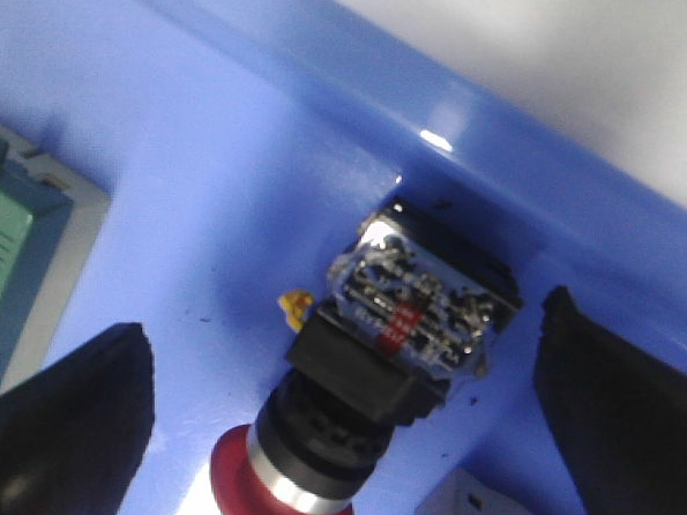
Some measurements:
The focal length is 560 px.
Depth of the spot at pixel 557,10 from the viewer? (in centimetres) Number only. 12.3
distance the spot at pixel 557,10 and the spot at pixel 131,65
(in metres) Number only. 0.106
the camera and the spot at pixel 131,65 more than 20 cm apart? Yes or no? no
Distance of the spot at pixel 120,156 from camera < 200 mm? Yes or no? yes
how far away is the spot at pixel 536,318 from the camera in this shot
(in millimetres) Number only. 138
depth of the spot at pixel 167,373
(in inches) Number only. 6.7
